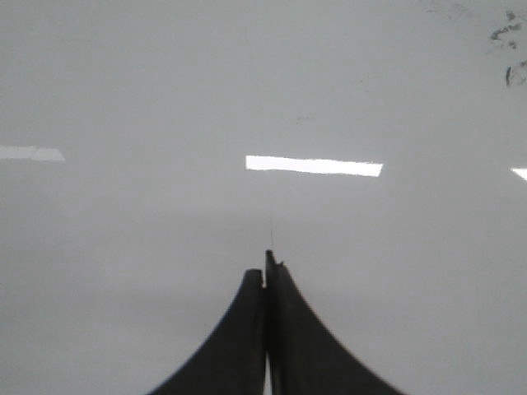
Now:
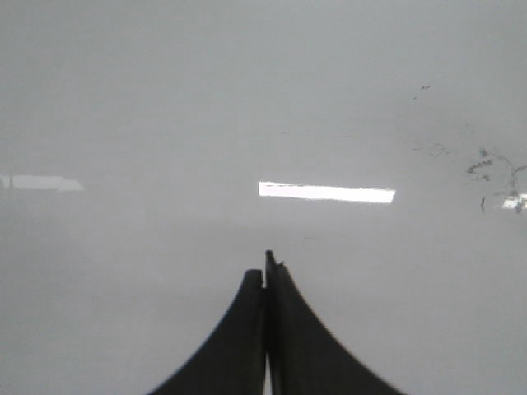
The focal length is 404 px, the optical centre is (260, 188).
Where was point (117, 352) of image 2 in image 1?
[75, 253]
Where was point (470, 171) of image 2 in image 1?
[494, 37]
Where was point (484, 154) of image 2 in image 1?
[511, 17]
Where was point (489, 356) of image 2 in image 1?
[511, 250]
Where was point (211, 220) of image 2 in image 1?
[186, 96]
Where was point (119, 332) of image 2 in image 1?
[78, 230]
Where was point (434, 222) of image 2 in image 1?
[451, 97]
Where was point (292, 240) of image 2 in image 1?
[283, 119]
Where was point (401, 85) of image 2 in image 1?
out of view
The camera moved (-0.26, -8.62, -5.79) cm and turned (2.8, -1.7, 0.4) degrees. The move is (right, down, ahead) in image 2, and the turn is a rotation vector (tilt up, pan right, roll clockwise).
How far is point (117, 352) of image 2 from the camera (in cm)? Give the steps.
Match in image 1: (75, 253)
Lens distortion: small
Corrected for the turn = (75, 253) rotated by (-2.8, 1.7, -0.4) degrees = (88, 274)
Shift in y = 274 - 352 = -78 px
Pixels from centre = 274 - 188 = 86 px
Depth = (focal length * move down - pixels from centre * move ahead) / shift = (404 * (-8.62) - 86 * (-5.79)) / (-78) = (-3482.48 - (-497.94)) / (-78) = -2984.54 / (-78) = 38.3 cm
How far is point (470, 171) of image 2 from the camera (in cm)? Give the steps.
Match in image 1: (494, 37)
Lens distortion: small
Corrected for the turn = (494, 37) rotated by (-2.8, 1.7, -0.4) degrees = (505, 55)
Shift in y = 55 - 171 = -116 px
Pixels from centre = 55 - 188 = -133 px
Depth = (focal length * move down - pixels from centre * move ahead) / shift = (404 * (-8.62) - (-133) * (-5.79)) / (-116) = (-3482.48 - 770.07) / (-116) = -4252.55 / (-116) = 36.7 cm
